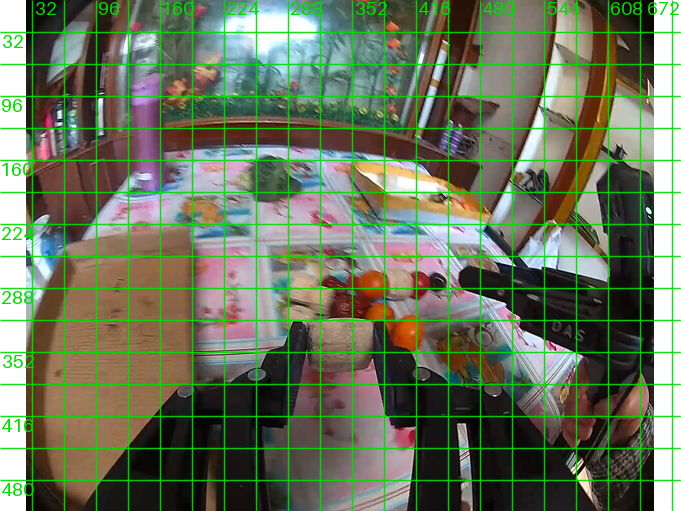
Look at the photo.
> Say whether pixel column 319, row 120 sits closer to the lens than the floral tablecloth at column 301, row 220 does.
Nope.
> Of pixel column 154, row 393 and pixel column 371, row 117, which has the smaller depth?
Pixel column 154, row 393.
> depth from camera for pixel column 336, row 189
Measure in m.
0.459 m.
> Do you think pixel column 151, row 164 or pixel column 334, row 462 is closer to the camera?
Pixel column 334, row 462.
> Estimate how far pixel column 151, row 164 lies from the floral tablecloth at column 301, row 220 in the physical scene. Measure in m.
0.313 m.
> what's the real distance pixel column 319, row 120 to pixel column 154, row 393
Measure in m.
1.365 m.
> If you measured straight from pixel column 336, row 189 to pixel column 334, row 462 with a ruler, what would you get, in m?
0.437 m.
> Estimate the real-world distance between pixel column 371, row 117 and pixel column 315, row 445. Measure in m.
1.514 m.
